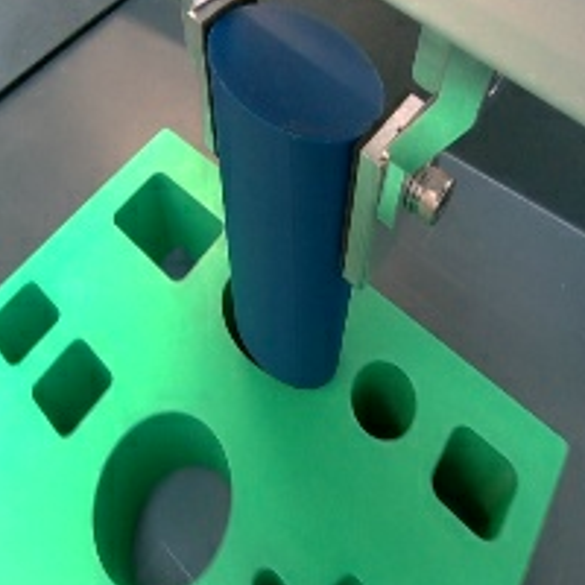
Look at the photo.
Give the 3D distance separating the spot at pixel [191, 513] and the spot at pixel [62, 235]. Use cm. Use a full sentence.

The direct distance between the spot at pixel [191, 513] and the spot at pixel [62, 235] works out to 12.3 centimeters.

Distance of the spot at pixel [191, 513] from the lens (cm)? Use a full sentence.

The distance from the camera to the spot at pixel [191, 513] is 21.7 centimeters.

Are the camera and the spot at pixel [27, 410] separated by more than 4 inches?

Yes.

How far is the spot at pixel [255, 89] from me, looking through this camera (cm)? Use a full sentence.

From the viewpoint of this photo, the spot at pixel [255, 89] is 11.9 centimeters away.

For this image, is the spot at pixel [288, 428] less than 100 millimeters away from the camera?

No.

